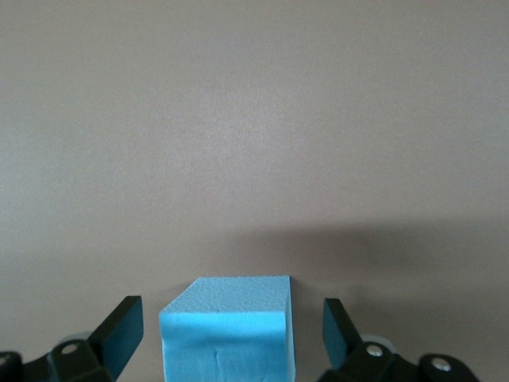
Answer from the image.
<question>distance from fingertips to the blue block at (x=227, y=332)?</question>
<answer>around 3.5 cm</answer>
